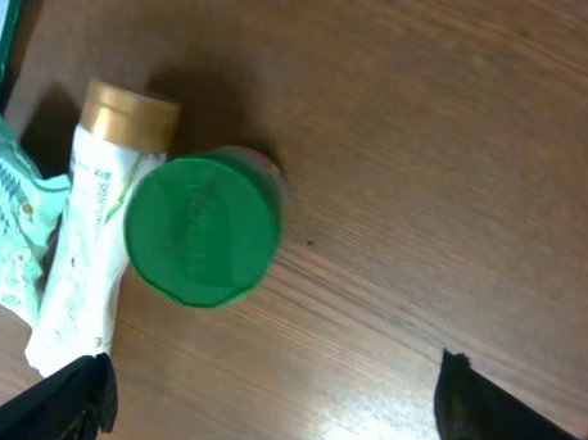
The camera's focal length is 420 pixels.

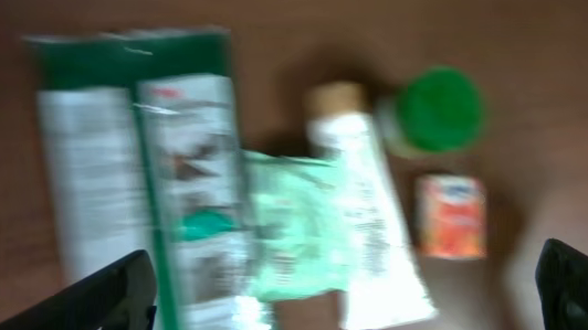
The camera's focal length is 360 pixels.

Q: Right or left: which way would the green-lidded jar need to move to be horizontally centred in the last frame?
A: left
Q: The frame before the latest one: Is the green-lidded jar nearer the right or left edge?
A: left
